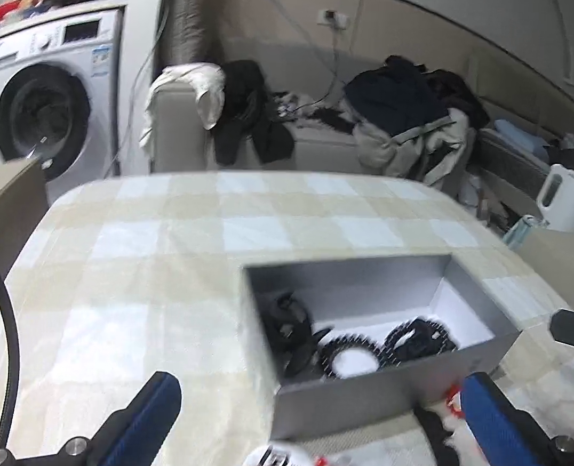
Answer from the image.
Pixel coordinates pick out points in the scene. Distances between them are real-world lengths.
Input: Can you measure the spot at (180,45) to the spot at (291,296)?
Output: 1.296 m.
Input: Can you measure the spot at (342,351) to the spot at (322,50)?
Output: 1.786 m.
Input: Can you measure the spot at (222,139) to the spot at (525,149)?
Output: 1.867 m.
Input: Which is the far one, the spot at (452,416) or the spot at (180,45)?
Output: The spot at (180,45).
